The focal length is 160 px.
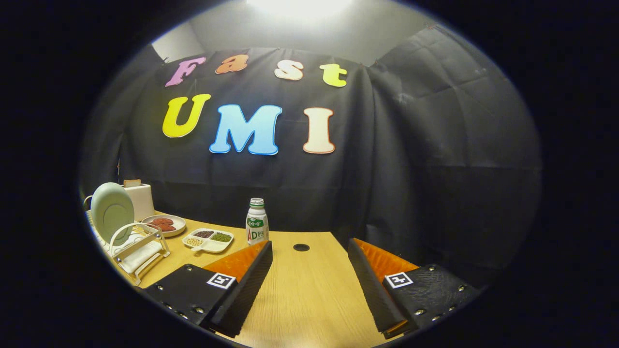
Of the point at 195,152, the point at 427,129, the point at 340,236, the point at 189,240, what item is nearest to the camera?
the point at 189,240

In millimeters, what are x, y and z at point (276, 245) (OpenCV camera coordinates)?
(-118, 238, 454)

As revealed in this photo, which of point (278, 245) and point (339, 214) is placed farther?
point (339, 214)

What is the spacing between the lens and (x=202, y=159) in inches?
26.06

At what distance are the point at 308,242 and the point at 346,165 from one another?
21.22 inches

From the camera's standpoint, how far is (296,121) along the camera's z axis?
2.714 feet

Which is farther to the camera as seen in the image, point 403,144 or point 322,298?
point 403,144

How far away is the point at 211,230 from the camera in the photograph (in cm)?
46.4

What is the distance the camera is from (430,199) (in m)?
0.484

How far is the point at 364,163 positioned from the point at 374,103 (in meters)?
0.468

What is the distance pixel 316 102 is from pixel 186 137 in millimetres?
801

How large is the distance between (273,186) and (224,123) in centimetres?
48.9

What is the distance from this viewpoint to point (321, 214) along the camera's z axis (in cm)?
82.5

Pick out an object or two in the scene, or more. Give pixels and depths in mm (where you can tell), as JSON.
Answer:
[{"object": "smooth wood-grain counter", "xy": [309, 295], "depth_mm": 215}, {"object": "round pale-green plate", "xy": [111, 211]}, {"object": "plastic bottle", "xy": [257, 221], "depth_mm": 388}, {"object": "white wire dish rack", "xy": [138, 249]}]

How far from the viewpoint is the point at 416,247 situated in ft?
1.632

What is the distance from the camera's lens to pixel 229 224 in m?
0.688

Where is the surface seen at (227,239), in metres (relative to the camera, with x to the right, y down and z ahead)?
(-0.275, 0.219, 0.420)

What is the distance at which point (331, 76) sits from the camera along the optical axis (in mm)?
891
